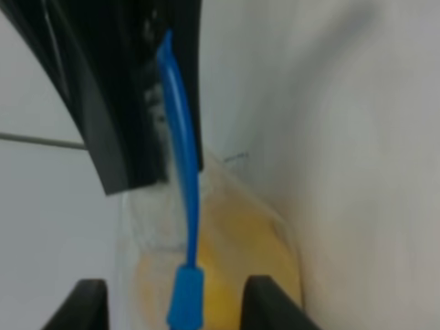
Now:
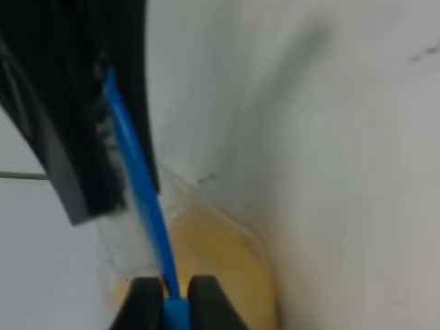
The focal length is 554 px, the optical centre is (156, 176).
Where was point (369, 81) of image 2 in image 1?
[417, 65]
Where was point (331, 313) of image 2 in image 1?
[361, 302]
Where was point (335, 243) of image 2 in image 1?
[369, 231]
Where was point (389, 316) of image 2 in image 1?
[424, 309]
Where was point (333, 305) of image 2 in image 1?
[363, 294]
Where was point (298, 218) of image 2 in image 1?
[329, 203]
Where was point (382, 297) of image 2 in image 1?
[419, 289]
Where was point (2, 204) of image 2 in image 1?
[19, 173]
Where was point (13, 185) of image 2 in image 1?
[31, 154]
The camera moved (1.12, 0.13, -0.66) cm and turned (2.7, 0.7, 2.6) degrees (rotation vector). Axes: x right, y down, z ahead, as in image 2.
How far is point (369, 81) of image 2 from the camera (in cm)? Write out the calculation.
In image 1: (417, 65)
Lens distortion: small
Without the rotation = (417, 65) rotated by (-2.7, -0.7, -2.6) degrees = (402, 81)
Parallax in x = 402 - 369 = 33 px
Pixels from centre = 402 - 156 = 246 px
Depth = (focal length * move right - pixels from centre * move ahead) / parallax = (554 * 1.12 - 246 * (-0.66)) / 33 = (620.48 - (-162.36)) / 33 = 782.84 / 33 = 23.7 cm
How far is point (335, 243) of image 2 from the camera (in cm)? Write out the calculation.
In image 1: (369, 231)
Lens distortion: small
Without the rotation = (369, 231) rotated by (-2.7, -0.7, -2.6) degrees = (365, 248)
Parallax in x = 365 - 335 = 30 px
Pixels from centre = 365 - 156 = 209 px
Depth = (focal length * move right - pixels from centre * move ahead) / parallax = (554 * 1.12 - 209 * (-0.66)) / 30 = (620.48 - (-137.94)) / 30 = 758.42 / 30 = 25.3 cm
